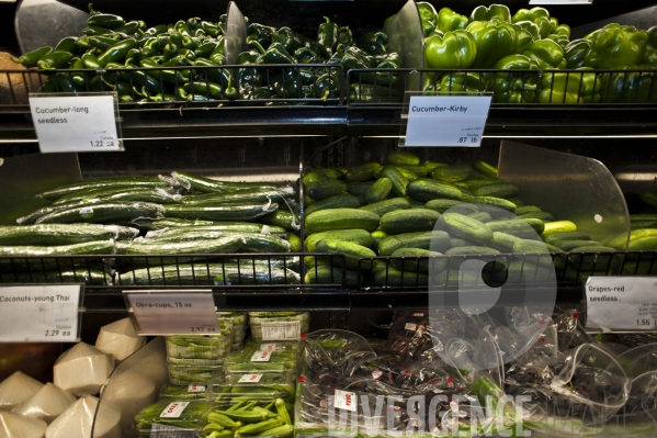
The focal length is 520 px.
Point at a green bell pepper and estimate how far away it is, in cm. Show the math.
Position in the image: (615, 47)
Edges: (586, 54), (647, 40)
Size in the image = sqrt((647 - 586)**2 + (54 - 40)**2) = 63 px
Physical size ~ 12.0 cm
Depth = focal length * physical size / size in the image = 520 * 12.0 / 63 = 99.0 cm
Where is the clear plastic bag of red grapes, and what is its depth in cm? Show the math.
Position in the image: (590, 383)
Edges: (561, 355), (619, 410)
Size in the image = sqrt((619 - 561)**2 + (410 - 355)**2) = 80 px
Physical size ~ 15.5 cm
Depth = focal length * physical size / size in the image = 520 * 15.5 / 80 = 100.8 cm
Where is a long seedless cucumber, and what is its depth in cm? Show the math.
Position in the image: (104, 186)
Edges: (40, 195), (168, 181)
Size in the image = sqrt((168 - 40)**2 + (195 - 181)**2) = 129 px
Physical size ~ 28.0 cm
Depth = focal length * physical size / size in the image = 520 * 28.0 / 129 = 112.9 cm
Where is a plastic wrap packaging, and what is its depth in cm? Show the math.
Position in the image: (255, 386)
Edges: (212, 390), (294, 384)
Size in the image = sqrt((294 - 212)**2 + (390 - 384)**2) = 82 px
Physical size ~ 16.7 cm
Depth = focal length * physical size / size in the image = 520 * 16.7 / 82 = 105.9 cm
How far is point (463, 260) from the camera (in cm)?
88.1
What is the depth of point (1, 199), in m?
1.04
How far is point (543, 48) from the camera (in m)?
1.04
